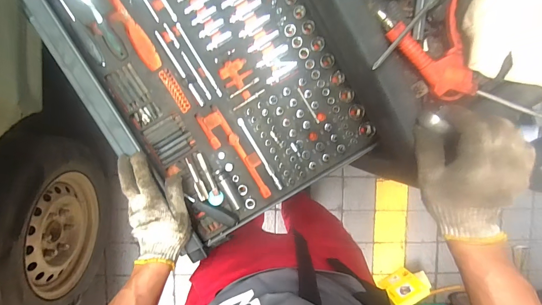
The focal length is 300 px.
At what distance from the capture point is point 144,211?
0.481 m

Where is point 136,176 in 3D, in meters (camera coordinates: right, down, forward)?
(-0.221, 0.040, 0.484)

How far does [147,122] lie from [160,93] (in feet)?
0.186

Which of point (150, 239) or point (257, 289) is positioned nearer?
point (257, 289)

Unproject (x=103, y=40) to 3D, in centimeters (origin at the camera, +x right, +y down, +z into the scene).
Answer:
(-29.4, -19.6, 51.4)

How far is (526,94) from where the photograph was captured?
393 mm

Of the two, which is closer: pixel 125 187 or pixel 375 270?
pixel 125 187

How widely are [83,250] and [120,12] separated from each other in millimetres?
976

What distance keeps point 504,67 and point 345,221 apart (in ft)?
3.609

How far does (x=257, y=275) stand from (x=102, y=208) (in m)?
1.054

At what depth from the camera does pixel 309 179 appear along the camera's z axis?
56.1 cm

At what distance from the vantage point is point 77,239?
43.31 inches

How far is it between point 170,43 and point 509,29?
48.7 cm

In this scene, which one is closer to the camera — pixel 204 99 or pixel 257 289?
pixel 257 289

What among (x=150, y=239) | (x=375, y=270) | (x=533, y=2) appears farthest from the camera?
(x=375, y=270)

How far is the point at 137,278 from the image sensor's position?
43.1cm

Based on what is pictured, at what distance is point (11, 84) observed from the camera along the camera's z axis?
2.298 feet

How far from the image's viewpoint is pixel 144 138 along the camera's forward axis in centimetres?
53.4

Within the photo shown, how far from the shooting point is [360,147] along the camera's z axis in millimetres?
560

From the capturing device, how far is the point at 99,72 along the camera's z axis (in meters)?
0.524

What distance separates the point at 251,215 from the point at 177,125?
21.6 cm

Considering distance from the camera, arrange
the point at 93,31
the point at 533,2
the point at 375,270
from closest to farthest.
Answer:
the point at 533,2 < the point at 93,31 < the point at 375,270

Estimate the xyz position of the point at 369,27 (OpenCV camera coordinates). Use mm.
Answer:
(122, -155, 378)
